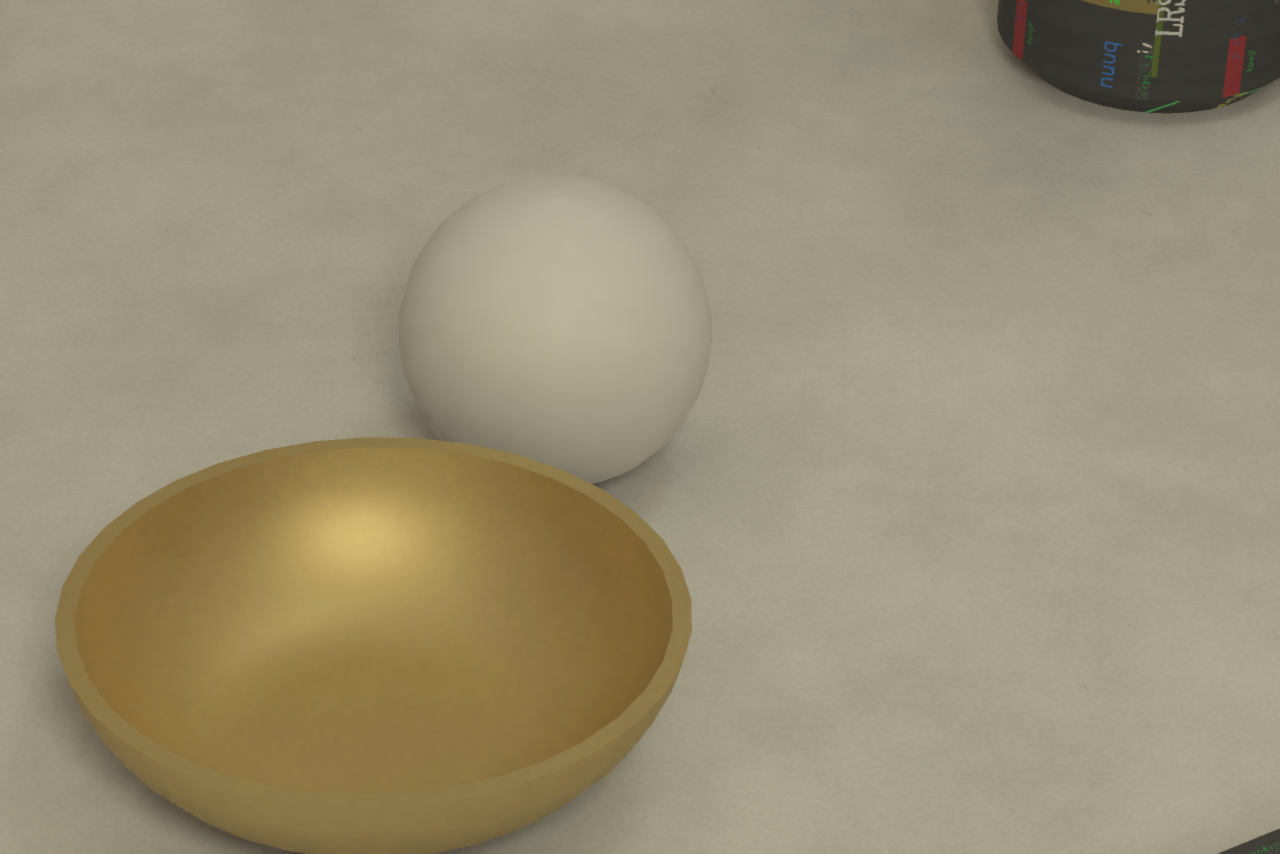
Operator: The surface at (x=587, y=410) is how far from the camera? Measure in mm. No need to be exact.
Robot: 617
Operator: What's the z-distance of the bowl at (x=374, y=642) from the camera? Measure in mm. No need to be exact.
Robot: 600
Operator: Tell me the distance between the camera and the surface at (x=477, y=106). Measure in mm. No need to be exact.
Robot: 768
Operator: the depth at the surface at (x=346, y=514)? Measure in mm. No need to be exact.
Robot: 607
